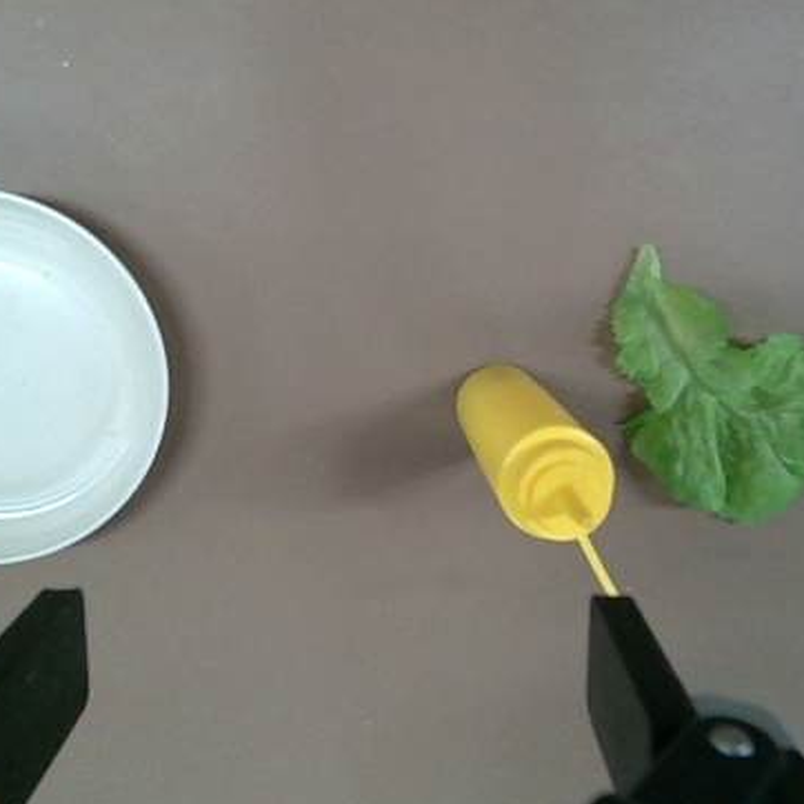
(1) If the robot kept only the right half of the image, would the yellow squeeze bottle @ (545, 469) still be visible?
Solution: yes
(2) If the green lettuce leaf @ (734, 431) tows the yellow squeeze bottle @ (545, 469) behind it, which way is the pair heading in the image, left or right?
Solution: right
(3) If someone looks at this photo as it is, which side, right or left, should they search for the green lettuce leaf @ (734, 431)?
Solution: right
